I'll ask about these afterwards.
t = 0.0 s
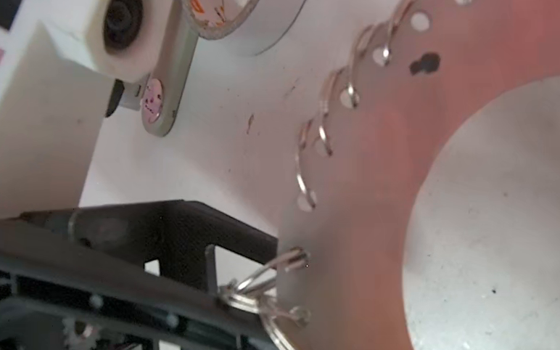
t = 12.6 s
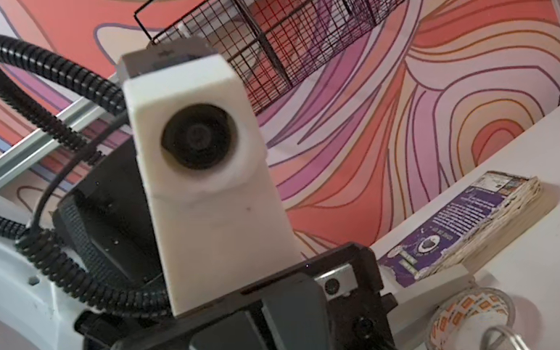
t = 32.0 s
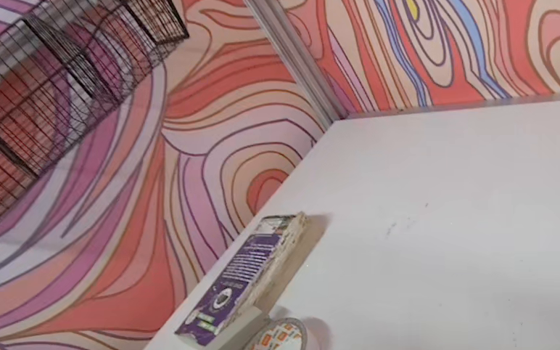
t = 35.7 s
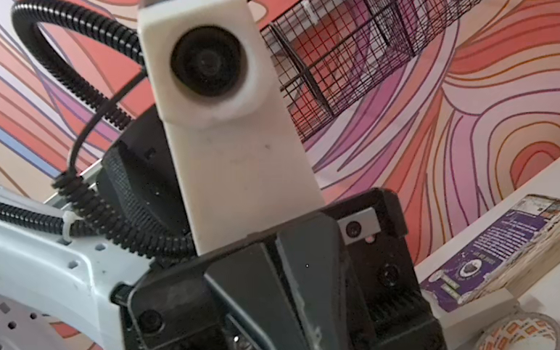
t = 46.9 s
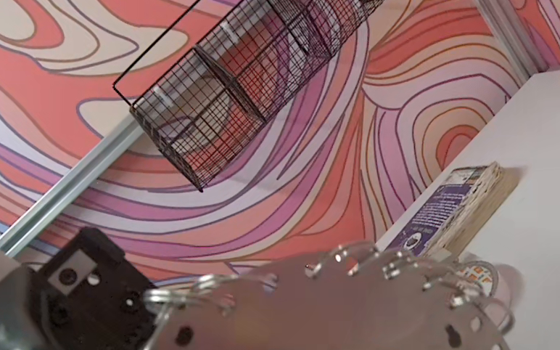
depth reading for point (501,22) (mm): 812
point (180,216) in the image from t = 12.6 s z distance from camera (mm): 164
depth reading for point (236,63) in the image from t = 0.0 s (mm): 300
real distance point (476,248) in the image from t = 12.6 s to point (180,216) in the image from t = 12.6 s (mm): 435
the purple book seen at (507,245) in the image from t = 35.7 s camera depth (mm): 549
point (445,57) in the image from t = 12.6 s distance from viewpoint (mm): 726
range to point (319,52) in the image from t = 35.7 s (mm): 681
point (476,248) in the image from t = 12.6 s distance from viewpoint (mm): 513
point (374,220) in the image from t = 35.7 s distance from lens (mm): 181
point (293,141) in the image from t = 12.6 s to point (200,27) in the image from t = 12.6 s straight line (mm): 192
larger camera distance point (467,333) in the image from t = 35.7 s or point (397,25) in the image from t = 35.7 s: point (397,25) in the image from t = 35.7 s
